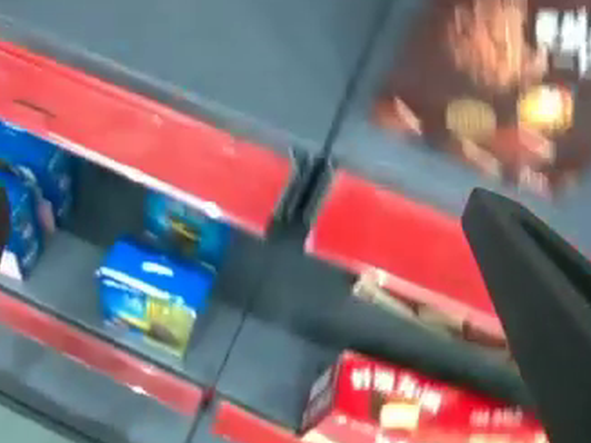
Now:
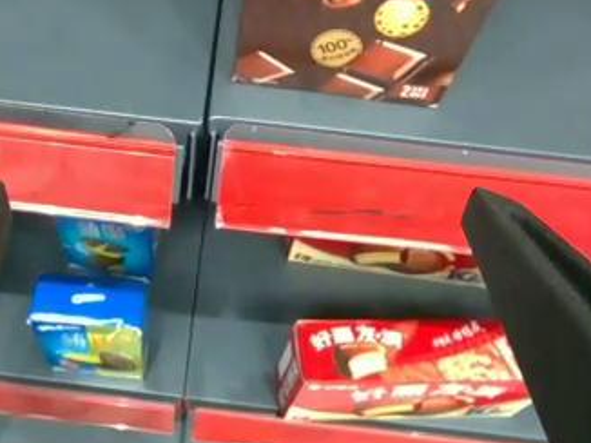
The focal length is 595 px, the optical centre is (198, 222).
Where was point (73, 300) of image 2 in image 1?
[143, 266]
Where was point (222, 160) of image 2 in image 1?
[329, 188]
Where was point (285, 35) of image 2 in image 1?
[427, 91]
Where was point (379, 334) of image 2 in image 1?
[420, 391]
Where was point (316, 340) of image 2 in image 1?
[356, 376]
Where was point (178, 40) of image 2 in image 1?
[321, 65]
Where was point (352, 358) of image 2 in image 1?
[386, 404]
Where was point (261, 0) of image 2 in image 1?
[414, 54]
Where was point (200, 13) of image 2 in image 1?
[349, 44]
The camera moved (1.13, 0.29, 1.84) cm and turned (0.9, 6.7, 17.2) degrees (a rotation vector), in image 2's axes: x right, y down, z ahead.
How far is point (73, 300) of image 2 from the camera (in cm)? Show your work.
Same point in image 1: (143, 266)
Lens distortion: small
Without the rotation = (143, 266) rotated by (-0.9, -6.7, -17.2) degrees = (90, 301)
Disparity in x = 90 - 73 = 17 px
Pixels from centre = 90 - 198 = -108 px
Depth = (focal length * move right - pixels from centre * move ahead) / disparity = (595 * 1.13 - (-108) * 1.84) / 17 = (672.35 - (-198.72)) / 17 = 871.07 / 17 = 51.2 cm
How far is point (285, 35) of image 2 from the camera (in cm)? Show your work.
Same point in image 1: (427, 91)
Lens distortion: small
Without the rotation = (427, 91) rotated by (-0.9, -6.7, -17.2) degrees = (305, 55)
Disparity in x = 305 - 285 = 20 px
Pixels from centre = 305 - 198 = 107 px
Depth = (focal length * move right - pixels from centre * move ahead) / disparity = (595 * 1.13 - 107 * 1.84) / 20 = (672.35 - 196.88) / 20 = 475.47 / 20 = 23.8 cm
